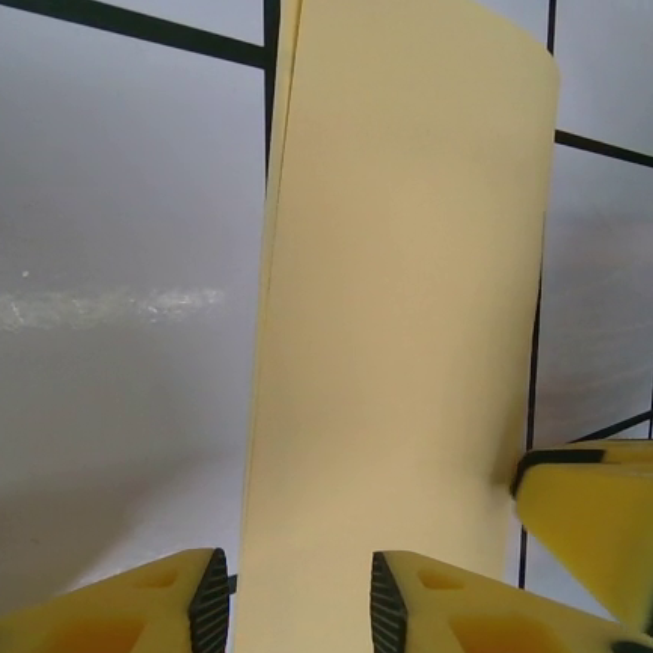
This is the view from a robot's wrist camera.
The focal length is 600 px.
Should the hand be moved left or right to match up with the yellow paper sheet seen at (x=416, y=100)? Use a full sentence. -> Aligning the TCP with the yellow paper sheet seen at (x=416, y=100) requires a shift to the right.
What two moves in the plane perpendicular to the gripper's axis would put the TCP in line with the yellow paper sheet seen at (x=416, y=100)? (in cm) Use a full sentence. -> The in-plane displacement from the gripper axis to the yellow paper sheet seen at (x=416, y=100) amounts to 2.7 cm right and 6.5 cm up.
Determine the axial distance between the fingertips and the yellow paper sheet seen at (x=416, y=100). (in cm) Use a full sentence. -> To be level with the yellow paper sheet seen at (x=416, y=100), the gripper must still advance 7.9 cm.
